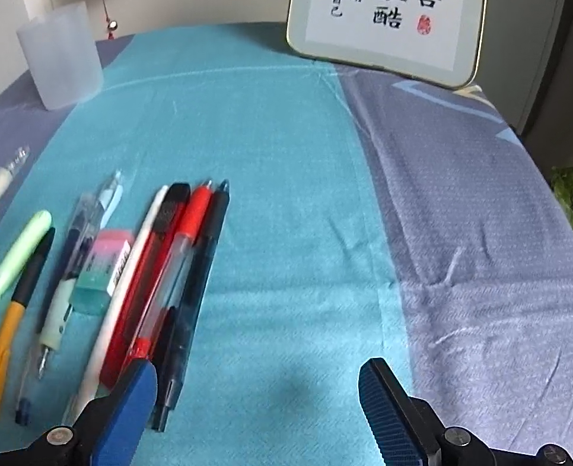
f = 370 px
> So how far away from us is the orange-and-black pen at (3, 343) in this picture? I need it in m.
It's about 0.133 m away.
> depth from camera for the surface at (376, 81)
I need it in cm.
30.9 cm or so.
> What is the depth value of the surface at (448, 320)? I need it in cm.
I'd say 15.4 cm.
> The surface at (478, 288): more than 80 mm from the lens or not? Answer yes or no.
Yes
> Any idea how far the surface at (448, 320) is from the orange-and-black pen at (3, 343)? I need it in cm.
21.5 cm or so.
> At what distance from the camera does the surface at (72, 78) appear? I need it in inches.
Estimated at 11.0 in.
